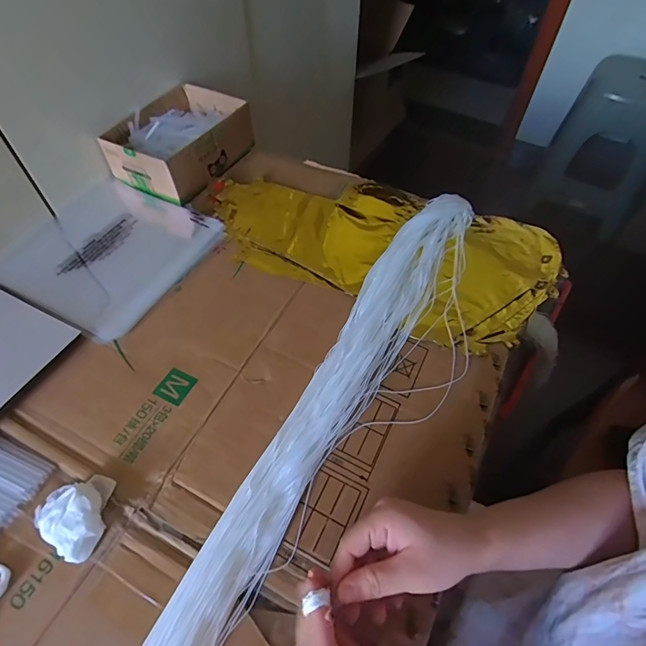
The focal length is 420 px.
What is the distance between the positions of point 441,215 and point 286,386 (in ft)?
1.045

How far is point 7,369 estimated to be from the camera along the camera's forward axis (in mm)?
428

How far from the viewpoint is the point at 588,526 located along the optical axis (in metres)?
0.343

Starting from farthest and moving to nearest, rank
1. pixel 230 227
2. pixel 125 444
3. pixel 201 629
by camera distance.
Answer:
pixel 230 227 → pixel 125 444 → pixel 201 629

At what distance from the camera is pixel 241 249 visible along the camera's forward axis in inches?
21.35

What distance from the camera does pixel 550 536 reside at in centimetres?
33.4

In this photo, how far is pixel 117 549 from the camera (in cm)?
34.0

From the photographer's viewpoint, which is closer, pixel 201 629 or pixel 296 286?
pixel 201 629

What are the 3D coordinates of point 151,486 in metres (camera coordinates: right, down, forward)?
(-0.151, 0.144, 0.369)

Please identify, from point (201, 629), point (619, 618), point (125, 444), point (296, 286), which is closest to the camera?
point (619, 618)

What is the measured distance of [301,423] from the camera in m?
0.388

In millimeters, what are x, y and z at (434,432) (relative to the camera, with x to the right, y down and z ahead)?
(109, 108, 410)

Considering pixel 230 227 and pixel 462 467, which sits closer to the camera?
pixel 462 467

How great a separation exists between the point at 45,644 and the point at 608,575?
40.4cm

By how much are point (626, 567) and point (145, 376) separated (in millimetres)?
430

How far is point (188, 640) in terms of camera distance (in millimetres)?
292

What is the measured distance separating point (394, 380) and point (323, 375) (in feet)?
0.258

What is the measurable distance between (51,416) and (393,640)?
0.362 meters

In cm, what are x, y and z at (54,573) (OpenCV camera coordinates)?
(-21.3, 19.8, 33.2)

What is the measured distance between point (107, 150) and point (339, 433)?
500 mm

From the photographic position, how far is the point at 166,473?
37.5 cm

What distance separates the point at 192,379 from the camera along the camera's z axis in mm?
431

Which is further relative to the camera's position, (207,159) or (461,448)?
(207,159)
